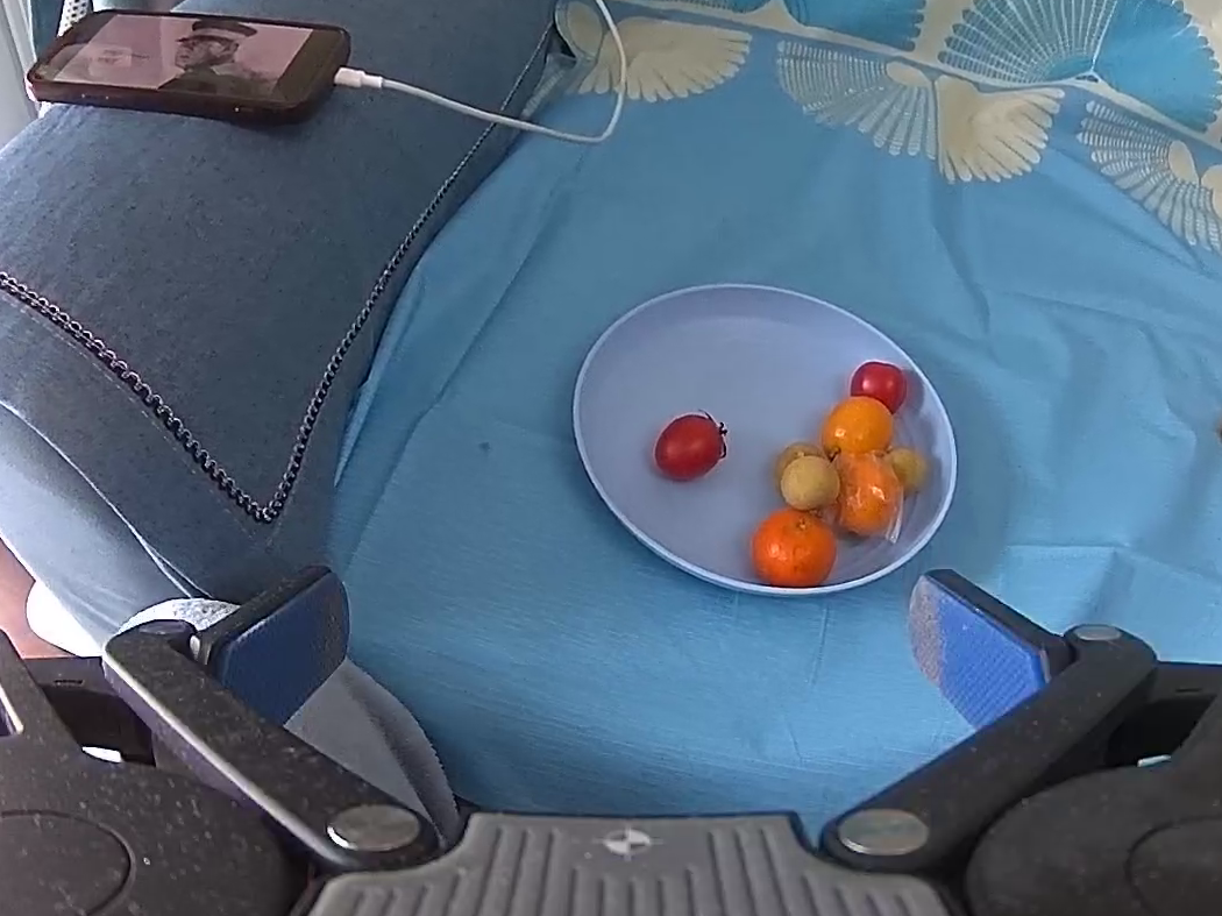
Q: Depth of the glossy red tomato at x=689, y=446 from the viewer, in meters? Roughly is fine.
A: 0.41 m.
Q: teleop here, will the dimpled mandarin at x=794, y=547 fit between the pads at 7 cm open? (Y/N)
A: Y.
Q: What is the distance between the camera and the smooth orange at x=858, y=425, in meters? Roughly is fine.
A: 0.42 m.
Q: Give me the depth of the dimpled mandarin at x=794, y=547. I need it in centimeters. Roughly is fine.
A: 36 cm.
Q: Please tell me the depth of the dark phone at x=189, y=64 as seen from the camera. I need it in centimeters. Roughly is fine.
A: 35 cm.
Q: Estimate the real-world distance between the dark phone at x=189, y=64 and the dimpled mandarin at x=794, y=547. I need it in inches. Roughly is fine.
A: 14 in.
